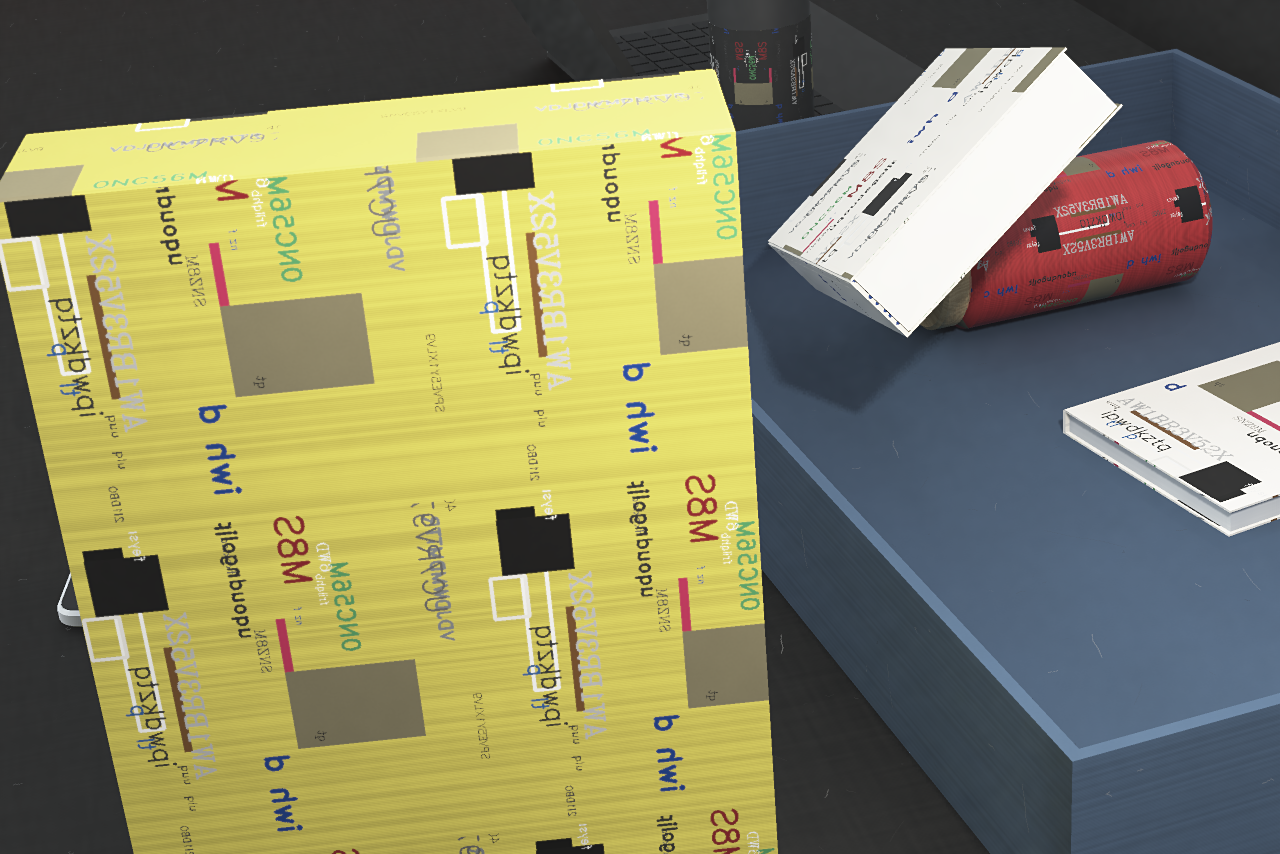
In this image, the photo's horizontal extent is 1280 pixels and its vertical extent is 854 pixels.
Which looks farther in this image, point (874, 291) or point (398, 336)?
point (874, 291)

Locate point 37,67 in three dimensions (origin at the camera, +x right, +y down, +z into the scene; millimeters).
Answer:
(-471, -281, 1700)

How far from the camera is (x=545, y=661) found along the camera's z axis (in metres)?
0.613

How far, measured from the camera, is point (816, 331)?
114.1cm

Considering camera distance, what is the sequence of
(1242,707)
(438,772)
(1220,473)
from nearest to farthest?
1. (438,772)
2. (1242,707)
3. (1220,473)

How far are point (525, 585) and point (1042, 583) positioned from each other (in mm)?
360

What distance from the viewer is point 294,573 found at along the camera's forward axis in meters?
0.595

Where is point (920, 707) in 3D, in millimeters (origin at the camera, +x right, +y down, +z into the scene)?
(101, 101, 787)

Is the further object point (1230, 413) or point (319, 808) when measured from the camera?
point (1230, 413)

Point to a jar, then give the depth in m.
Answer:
(1091, 238), 1.099 m

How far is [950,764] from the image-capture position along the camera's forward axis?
0.770 m

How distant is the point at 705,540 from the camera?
1.966ft

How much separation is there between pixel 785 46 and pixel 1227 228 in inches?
10.66

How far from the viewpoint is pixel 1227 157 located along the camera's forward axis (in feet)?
4.098

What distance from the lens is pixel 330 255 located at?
21.83 inches

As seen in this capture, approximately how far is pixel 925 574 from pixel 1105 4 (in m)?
1.210

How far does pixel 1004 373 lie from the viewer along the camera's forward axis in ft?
3.542

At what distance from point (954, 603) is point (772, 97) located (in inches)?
18.09
